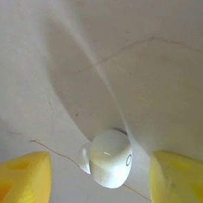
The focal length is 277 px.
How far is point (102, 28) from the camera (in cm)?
8.4
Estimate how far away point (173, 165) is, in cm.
8.0
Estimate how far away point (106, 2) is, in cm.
8.0
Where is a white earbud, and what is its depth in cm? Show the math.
Location: (110, 159)
Edge pixels: (92, 140), (128, 175)
Size in pixels = √((128 − 92)² + (175 − 140)²) = 50 px
True size ≈ 1.7 cm
Distance from the camera = focal length × true size / size in pixels = 277 × 1.7 / 50 = 9.4 cm
